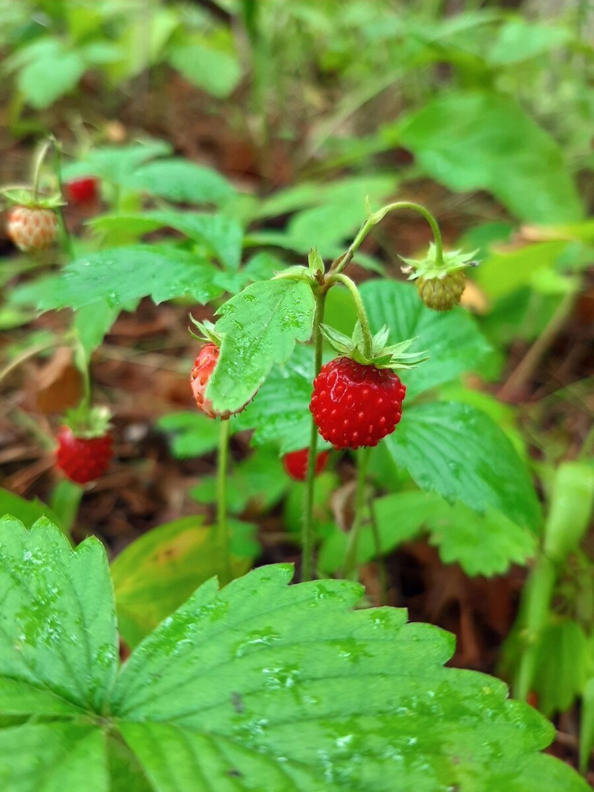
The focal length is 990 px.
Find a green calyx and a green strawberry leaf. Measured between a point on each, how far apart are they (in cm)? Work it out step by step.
Green calyx: pixel (376, 350), depth ≈ 13.2 cm
Green strawberry leaf: pixel (123, 280), depth ≈ 13.8 cm
Gap in the image plane ≈ 3.6 cm
Depth gap = 13.8 − 13.2 = 0.6 cm
Total distance = √(gap in the image plane² + depth gap²) = √(3.6² + 0.6²) = 3.6 cm
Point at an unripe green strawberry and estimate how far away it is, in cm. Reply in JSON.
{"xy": [442, 290], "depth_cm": 14.1}
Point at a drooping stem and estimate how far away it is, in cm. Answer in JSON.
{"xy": [313, 455], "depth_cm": 14.3}
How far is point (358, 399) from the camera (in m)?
0.126
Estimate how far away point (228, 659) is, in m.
0.119
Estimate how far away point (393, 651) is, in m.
0.121
